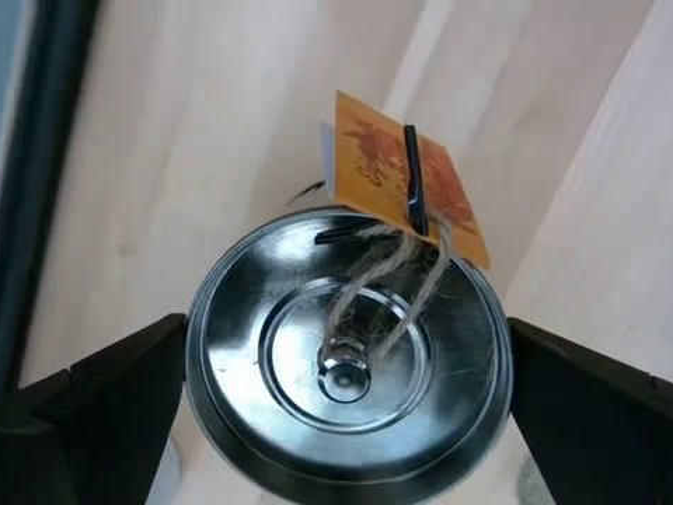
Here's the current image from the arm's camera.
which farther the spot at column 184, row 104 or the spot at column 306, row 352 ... the spot at column 184, row 104
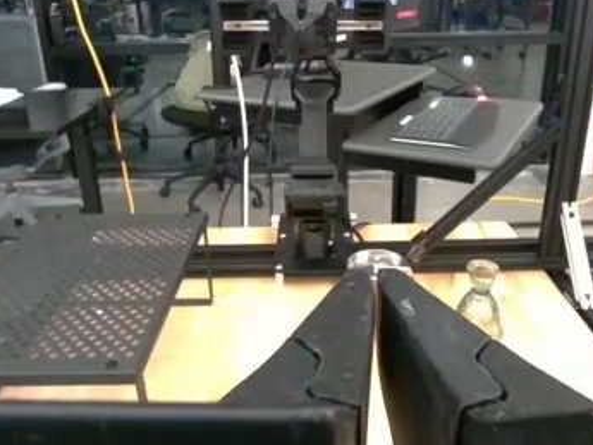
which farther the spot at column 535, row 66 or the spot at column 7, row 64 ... the spot at column 535, row 66
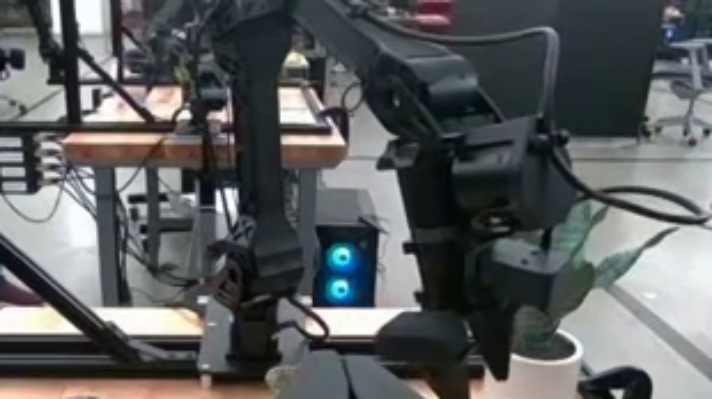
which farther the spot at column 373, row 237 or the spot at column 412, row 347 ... the spot at column 373, row 237
